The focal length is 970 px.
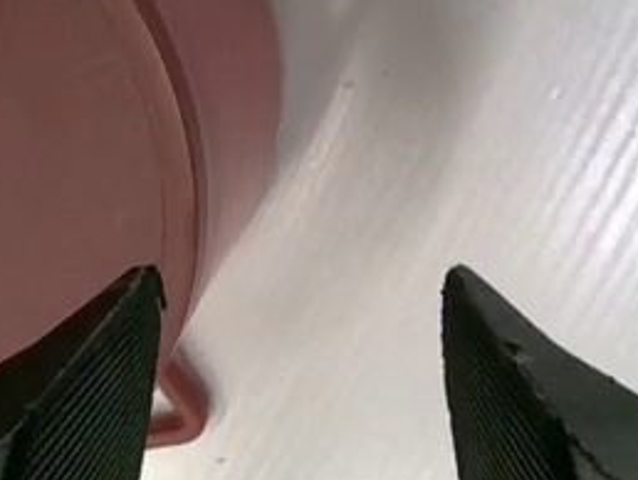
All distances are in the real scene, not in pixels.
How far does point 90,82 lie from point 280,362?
0.113 m

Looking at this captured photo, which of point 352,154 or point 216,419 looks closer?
point 352,154

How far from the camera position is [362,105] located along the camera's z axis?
8.73 inches

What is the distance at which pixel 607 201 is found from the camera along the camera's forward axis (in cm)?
22.2

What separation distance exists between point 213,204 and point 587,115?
3.56 inches

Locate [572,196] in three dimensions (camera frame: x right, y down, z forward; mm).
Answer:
(58, -10, 223)

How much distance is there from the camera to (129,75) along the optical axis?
0.529 feet

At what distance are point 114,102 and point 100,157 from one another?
0.011m

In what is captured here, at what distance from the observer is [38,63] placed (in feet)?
0.540

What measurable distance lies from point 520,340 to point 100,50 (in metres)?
0.088

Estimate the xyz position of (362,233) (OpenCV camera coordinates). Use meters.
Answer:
(0.010, -0.002, 0.236)

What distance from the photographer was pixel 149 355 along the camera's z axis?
0.135 metres

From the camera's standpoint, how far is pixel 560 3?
0.670 feet

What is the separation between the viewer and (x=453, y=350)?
0.136 metres

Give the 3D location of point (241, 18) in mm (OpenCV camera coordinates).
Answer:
(-16, -45, 195)

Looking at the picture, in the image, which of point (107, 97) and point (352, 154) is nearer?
point (107, 97)

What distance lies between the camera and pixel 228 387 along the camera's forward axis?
0.859ft

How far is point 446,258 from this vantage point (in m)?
0.235

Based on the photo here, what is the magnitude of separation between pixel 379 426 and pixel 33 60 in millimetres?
140

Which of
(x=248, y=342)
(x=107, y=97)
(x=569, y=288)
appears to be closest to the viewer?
(x=107, y=97)

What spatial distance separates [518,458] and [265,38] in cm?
13.4

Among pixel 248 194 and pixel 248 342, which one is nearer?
pixel 248 194

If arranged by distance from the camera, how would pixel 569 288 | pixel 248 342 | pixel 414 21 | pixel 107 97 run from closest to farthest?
pixel 107 97
pixel 414 21
pixel 569 288
pixel 248 342
